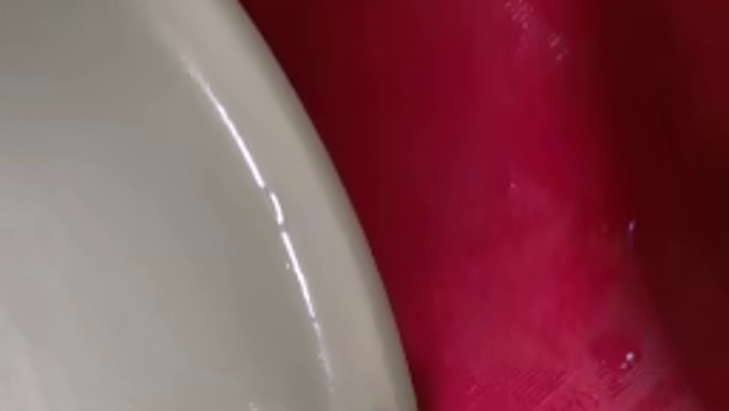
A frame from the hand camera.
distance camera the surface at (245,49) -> approximately 92mm
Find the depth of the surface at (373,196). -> approximately 96mm
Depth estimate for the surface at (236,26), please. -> approximately 92mm
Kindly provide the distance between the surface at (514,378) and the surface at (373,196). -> approximately 25mm
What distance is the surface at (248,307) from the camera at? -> approximately 101mm
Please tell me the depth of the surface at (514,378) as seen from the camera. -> approximately 100mm
